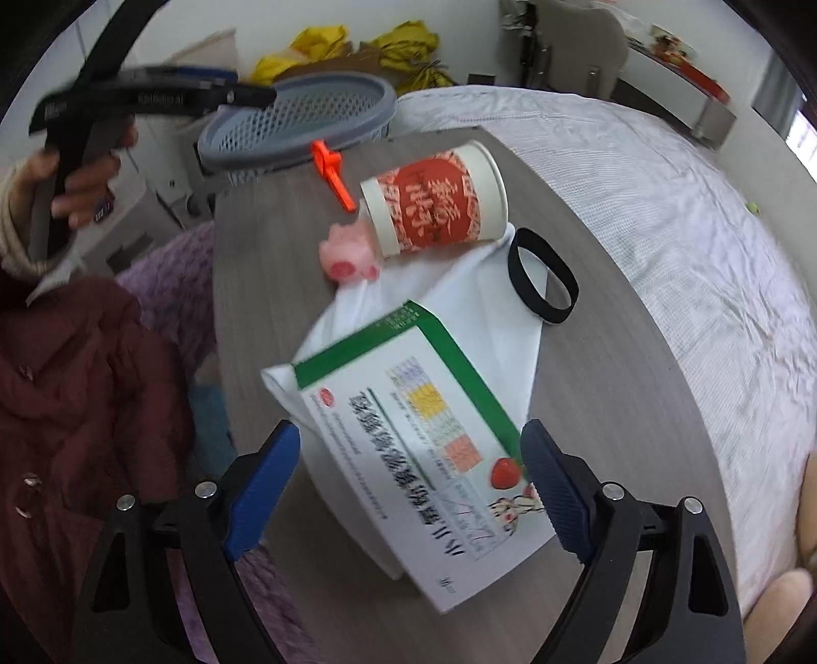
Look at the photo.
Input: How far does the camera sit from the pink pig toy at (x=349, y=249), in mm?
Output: About 177 mm from the camera.
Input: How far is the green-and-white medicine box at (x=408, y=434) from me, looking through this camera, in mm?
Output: I'd estimate 137 mm.
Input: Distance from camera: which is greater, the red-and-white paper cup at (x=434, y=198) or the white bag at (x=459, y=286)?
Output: Looks like the white bag.
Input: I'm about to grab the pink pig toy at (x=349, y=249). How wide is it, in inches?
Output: About 1.4 in, judging by the image.
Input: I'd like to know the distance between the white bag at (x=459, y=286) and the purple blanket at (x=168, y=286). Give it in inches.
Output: approx 15.4 in
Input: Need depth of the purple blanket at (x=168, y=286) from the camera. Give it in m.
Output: Roughly 0.332 m from the viewpoint.
